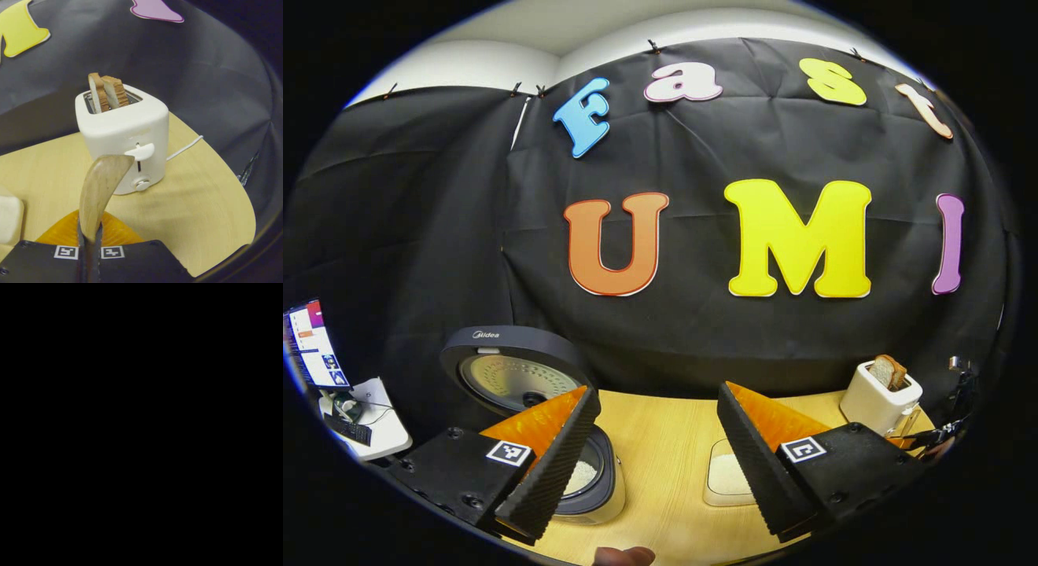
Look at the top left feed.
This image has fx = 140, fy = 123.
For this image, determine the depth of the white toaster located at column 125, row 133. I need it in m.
0.161 m
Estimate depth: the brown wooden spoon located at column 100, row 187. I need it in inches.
3.3 in
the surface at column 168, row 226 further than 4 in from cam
yes
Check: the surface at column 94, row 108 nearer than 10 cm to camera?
no
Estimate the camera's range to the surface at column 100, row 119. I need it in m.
0.167 m
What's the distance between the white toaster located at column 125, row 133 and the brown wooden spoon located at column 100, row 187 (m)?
0.089 m
